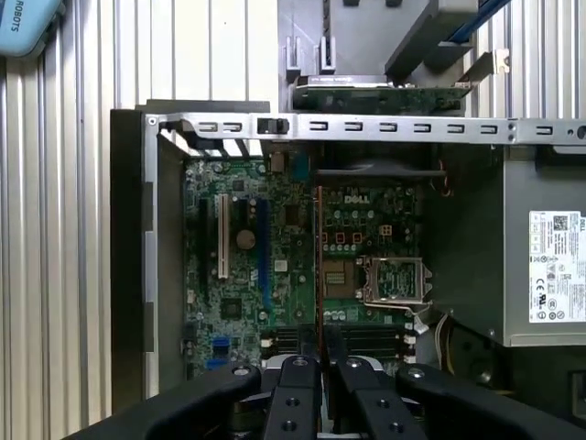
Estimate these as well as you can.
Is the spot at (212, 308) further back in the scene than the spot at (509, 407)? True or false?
True
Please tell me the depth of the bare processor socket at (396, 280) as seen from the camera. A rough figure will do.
389 mm
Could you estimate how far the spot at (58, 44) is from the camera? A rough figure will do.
383 mm
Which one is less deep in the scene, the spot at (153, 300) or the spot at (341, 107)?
The spot at (153, 300)
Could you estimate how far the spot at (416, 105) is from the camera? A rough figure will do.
356 mm
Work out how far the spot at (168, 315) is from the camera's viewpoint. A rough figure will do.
328 mm
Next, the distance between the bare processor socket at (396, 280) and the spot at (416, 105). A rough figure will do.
180 mm
